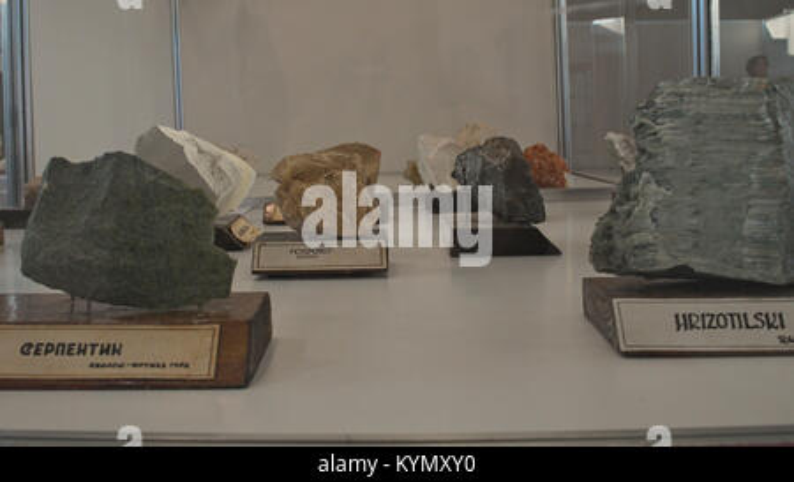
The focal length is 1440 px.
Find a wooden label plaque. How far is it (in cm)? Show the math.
Position in the image: (314, 258)
Endpoints: (254, 255), (387, 262)
Apparent span = √((387 − 254)² + (262 − 255)²) = 133 px
Actual span ≈ 12.7 cm
Distance = focal length × actual span ÷ apparent span = 1440 × 12.7 ÷ 133 = 137.5 cm
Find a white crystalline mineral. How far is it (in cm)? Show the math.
Position in the image: (198, 165)
Endpoints: (142, 136), (249, 191)
Apparent span = √((249 − 142)² + (191 − 136)²) = 120 px
Actual span ≈ 12.3 cm
Distance = focal length × actual span ÷ apparent span = 1440 × 12.3 ÷ 120 = 147.6 cm
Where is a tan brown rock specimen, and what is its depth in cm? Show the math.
Position in the image: (323, 175)
Endpoints: (276, 198), (380, 154)
Apparent span = √((380 − 276)² + (198 − 154)²) = 113 px
Actual span ≈ 12.2 cm
Distance = focal length × actual span ÷ apparent span = 1440 × 12.2 ÷ 113 = 155.5 cm
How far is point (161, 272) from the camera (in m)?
1.027
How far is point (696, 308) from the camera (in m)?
1.035
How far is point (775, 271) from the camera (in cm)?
106.1
